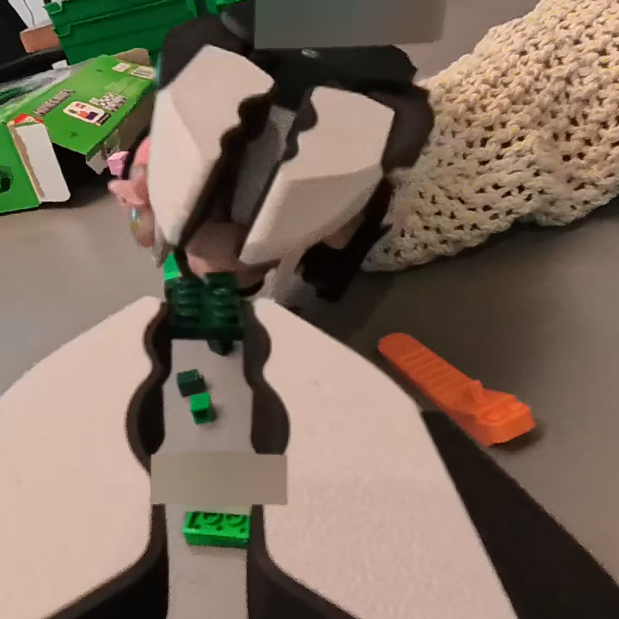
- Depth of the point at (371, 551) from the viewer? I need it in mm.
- 73 mm
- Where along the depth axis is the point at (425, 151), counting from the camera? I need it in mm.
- 308 mm
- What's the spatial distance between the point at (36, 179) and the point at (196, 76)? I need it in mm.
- 361 mm
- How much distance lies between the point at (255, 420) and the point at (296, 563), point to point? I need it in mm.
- 36 mm
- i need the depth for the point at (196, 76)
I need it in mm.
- 185 mm
